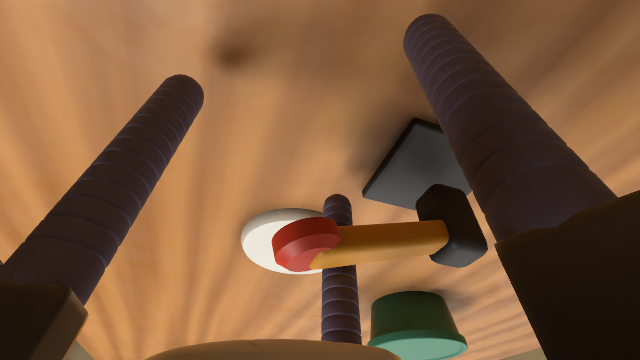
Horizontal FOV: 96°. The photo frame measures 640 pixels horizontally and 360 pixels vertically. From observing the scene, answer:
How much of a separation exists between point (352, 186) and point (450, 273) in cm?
18.2

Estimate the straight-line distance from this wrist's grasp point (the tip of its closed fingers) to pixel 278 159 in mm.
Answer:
62

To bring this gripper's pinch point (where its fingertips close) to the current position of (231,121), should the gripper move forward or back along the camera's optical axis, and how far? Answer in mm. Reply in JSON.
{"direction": "forward", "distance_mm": 32}

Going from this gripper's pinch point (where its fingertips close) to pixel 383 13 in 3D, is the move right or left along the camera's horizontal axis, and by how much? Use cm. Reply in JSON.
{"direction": "right", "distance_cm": 3.1}

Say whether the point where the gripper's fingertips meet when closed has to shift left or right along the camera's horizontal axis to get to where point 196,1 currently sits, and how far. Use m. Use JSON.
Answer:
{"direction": "left", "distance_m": 0.051}

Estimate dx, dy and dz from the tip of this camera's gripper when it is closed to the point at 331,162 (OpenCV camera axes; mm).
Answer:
(11, 17, 56)

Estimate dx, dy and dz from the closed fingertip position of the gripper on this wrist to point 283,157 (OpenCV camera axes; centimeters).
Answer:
(-2.1, 1.4, 5.3)

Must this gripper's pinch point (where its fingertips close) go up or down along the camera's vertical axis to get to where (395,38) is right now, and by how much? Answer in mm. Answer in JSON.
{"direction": "up", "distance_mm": 37}

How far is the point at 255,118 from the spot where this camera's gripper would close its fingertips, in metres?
0.047

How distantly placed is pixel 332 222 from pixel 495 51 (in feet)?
0.375

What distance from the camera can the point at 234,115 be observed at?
167 millimetres

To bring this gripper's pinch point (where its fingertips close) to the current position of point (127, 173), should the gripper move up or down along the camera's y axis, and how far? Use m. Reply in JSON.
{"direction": "down", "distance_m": 0.027}

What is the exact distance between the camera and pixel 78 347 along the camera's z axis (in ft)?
6.852

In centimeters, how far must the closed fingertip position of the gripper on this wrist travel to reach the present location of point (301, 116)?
3.1

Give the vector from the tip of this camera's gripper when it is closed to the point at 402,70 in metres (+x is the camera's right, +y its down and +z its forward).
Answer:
(0.045, -0.027, 0.009)

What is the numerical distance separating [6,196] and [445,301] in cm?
45.3

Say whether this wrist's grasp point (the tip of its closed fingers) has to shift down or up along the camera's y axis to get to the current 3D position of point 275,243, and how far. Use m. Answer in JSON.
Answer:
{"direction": "down", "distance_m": 0.055}

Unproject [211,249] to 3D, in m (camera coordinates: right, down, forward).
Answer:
(-0.105, 0.067, 0.279)

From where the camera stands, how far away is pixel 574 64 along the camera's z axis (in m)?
0.143

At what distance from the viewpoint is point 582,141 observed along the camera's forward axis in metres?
0.179
